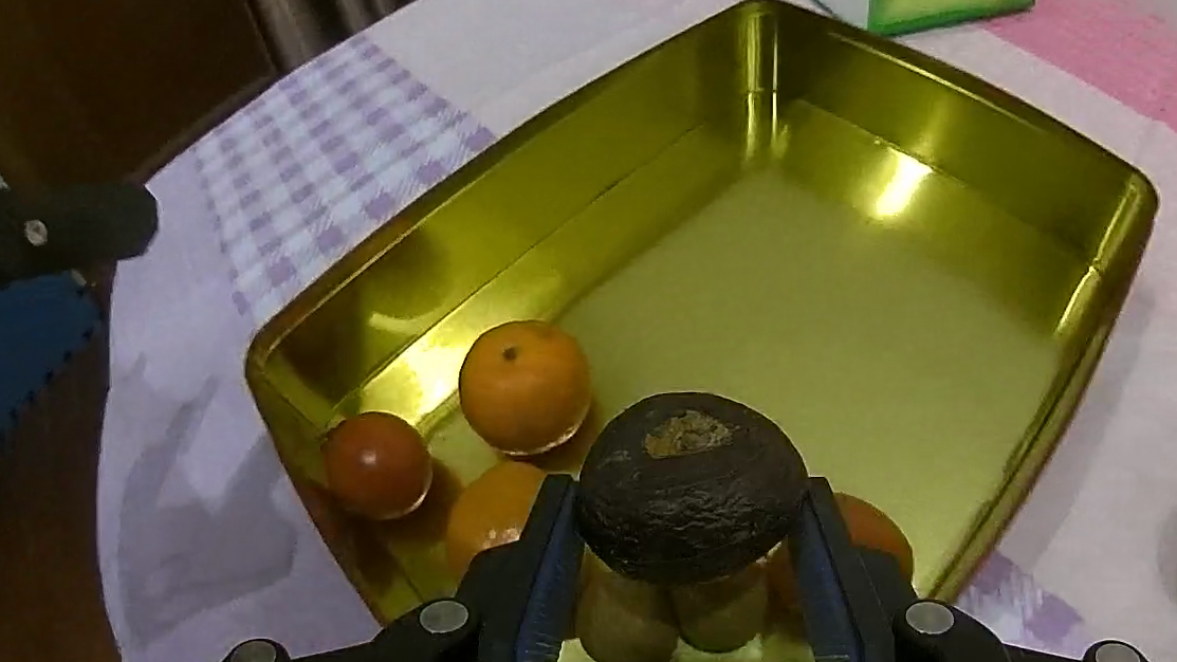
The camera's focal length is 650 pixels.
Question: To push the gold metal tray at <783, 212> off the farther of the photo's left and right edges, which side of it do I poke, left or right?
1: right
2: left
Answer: 1

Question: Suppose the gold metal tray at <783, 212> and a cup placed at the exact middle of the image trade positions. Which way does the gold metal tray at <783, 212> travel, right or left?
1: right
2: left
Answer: 2

